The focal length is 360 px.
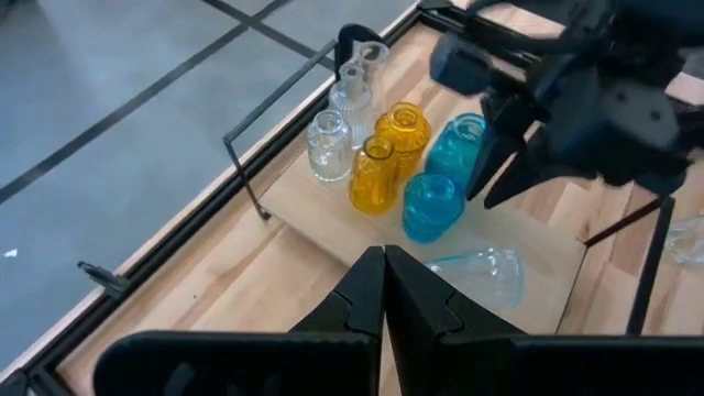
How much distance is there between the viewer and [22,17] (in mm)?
2060

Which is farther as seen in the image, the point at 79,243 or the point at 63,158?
the point at 63,158

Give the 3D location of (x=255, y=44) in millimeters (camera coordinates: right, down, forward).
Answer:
(-560, -891, 2018)

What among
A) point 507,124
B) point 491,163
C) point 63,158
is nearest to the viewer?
point 507,124

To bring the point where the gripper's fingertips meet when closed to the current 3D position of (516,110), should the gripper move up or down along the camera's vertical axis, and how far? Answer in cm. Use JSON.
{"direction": "up", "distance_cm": 7.8}

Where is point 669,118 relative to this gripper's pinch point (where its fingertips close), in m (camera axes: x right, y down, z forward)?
(0.150, -0.061, 0.070)

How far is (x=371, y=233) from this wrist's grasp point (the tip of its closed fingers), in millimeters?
363

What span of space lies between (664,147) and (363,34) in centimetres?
60.7

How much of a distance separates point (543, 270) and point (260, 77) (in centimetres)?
177.4

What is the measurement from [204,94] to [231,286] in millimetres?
1608

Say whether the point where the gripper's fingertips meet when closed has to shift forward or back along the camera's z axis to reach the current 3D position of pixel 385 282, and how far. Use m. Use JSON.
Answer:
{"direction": "back", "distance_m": 0.027}

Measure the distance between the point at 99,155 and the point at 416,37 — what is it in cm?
155.2

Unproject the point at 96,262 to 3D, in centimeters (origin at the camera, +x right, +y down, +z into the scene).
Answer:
(-99.4, 23.6, 135.8)

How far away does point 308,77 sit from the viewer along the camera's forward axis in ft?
6.168

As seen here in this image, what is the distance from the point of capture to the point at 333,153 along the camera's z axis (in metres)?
0.458

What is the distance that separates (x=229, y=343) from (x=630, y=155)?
215mm

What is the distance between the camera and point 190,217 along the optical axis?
0.511 metres

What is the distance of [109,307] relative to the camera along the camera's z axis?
1.478 ft

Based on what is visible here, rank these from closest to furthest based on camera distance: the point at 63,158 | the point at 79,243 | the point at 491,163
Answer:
1. the point at 491,163
2. the point at 79,243
3. the point at 63,158

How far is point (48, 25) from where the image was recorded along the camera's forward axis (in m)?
2.034

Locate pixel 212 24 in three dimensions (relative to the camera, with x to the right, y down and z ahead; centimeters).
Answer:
(-83.8, -104.5, 209.4)

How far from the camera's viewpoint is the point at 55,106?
68.46 inches

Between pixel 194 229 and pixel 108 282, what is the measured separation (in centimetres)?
12.1

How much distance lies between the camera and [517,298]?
0.433m

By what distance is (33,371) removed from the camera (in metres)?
0.409

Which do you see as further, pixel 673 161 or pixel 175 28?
pixel 175 28

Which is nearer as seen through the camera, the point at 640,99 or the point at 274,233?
the point at 640,99
